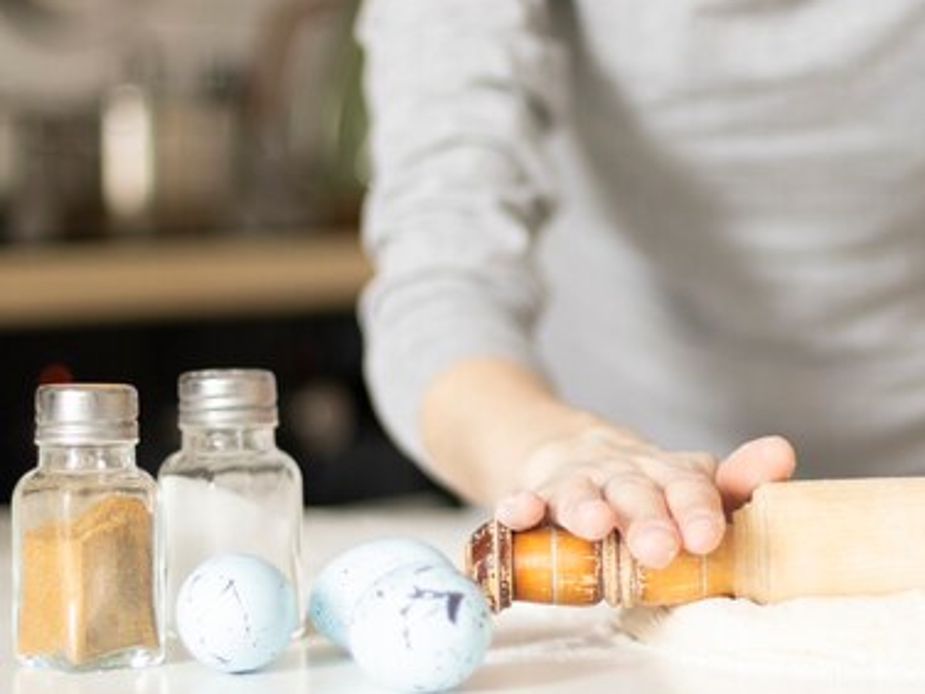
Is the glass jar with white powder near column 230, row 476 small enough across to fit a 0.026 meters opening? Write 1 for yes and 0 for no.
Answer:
0
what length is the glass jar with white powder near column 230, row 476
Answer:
0.11 meters
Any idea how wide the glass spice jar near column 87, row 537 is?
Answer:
0.05 meters
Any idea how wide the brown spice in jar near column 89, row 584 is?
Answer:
0.05 meters
